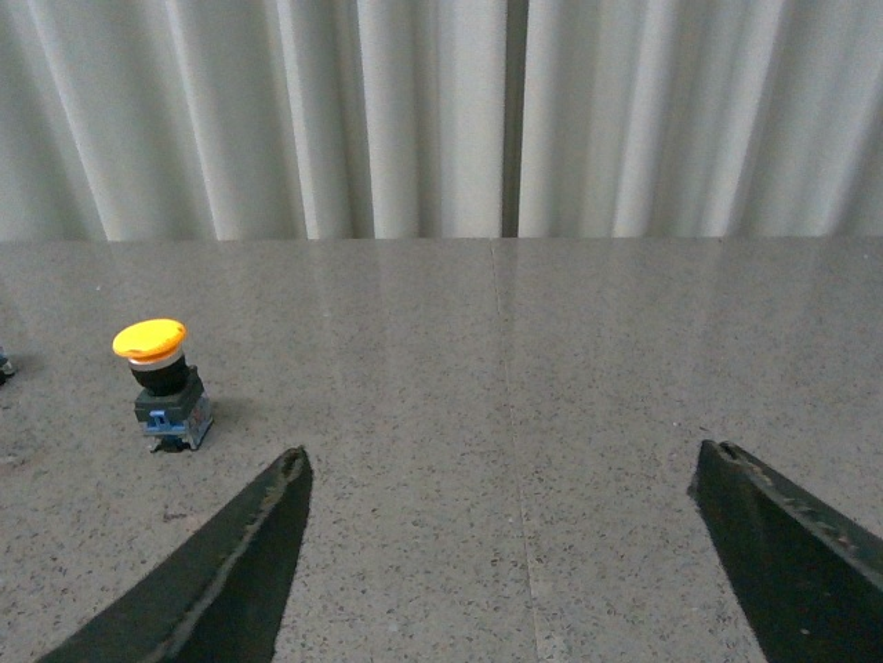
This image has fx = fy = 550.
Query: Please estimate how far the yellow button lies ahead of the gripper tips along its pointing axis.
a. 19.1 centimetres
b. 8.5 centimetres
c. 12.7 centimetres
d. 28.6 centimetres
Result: a
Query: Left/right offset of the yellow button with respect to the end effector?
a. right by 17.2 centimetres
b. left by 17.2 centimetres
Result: b
